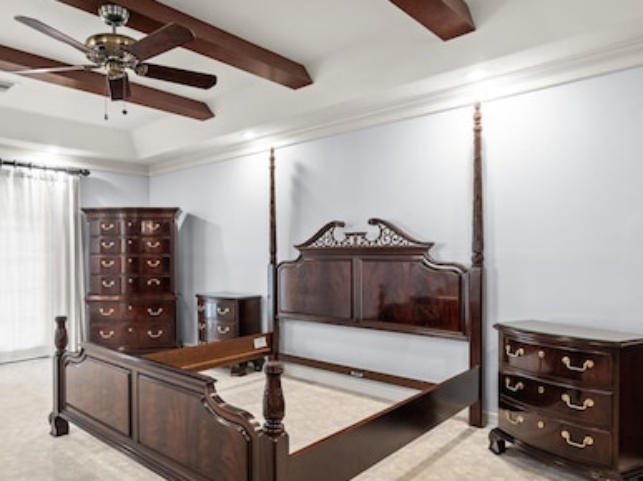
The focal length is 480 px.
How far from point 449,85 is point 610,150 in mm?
1093

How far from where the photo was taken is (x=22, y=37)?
3.06 meters

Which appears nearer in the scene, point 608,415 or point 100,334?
point 608,415

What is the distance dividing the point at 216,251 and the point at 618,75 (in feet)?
13.0

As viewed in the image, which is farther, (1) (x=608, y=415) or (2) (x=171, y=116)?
(2) (x=171, y=116)

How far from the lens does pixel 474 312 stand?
12.3ft

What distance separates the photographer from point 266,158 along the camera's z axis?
5.11 meters

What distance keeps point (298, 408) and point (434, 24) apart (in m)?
2.91

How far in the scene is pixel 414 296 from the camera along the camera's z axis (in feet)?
13.1

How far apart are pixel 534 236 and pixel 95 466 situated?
3.24 metres

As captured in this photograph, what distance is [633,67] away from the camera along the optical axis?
3294 millimetres

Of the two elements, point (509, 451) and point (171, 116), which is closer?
point (509, 451)

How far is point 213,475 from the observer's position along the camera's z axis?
2.08 metres

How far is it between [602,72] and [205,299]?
3845 millimetres

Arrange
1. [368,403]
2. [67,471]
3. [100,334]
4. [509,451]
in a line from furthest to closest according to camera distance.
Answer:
1. [100,334]
2. [368,403]
3. [509,451]
4. [67,471]

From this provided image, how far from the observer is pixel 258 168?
5191mm

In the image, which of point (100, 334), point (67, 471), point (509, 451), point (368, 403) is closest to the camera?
point (67, 471)

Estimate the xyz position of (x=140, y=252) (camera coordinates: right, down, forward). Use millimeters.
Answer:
(-2154, 147, 5371)

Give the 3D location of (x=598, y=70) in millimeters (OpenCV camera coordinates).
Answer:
(1675, -1051, 3382)

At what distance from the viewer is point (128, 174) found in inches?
245

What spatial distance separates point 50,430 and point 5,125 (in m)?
3.27

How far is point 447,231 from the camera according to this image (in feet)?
13.1

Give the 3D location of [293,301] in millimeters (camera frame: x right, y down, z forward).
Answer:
(-306, 602, 4712)
